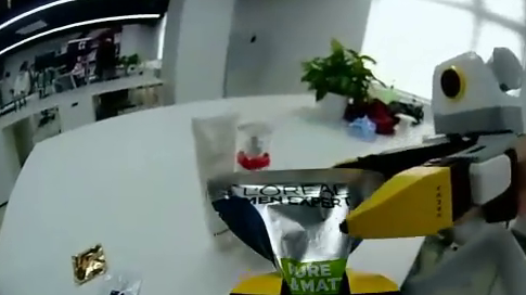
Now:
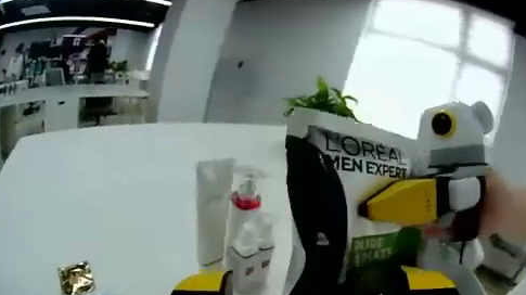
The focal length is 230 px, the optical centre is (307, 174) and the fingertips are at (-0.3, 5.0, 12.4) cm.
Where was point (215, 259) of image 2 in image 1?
[227, 226]
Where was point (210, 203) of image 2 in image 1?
[214, 164]
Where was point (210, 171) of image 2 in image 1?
[210, 129]
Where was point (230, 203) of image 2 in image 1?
[235, 163]
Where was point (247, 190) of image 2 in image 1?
[252, 147]
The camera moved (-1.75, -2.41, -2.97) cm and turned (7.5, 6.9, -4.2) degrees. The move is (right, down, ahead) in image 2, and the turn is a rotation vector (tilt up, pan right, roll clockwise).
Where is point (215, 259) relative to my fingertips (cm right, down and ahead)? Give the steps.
Match in image 1: (227, 226)
Lens distortion: too large to triangulate
Depth by eye ≈ 29.4 cm
Right of the camera ≈ -13.1 cm
Down from the camera ≈ 12.2 cm
Offset = (right, down, depth) - fingertips = (-13.1, 12.2, 29.4) - (-0.3, 5.0, 12.4) = (-12.8, 7.2, 17.0) cm
Is that point where the fingertips would close? no
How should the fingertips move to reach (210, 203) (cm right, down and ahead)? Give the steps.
Match in image 1: (214, 164)
Lens distortion: small
Corrected for the turn = (214, 164) rotated by (-7.5, -6.9, 4.2) degrees = (180, 186)
Shift in x = 180 - 210 = -30 px
Pixels from centre = 180 - 307 = -127 px
Depth = (focal length · move right - pixels from centre · move ahead) / shift = (230 · (-1.75) - (-127) · (-2.97)) / (-30) = (-402.5 - 377.19) / (-30) = -779.69 / (-30) = 26.0 cm
Right of the camera ≈ -11.7 cm
Down from the camera ≈ 3.5 cm
Offset = (right, down, depth) - fingertips = (-11.7, 3.5, 26.0) - (-0.3, 5.0, 12.4) = (-11.4, -1.5, 13.6) cm
Is that point where the fingertips would close? no
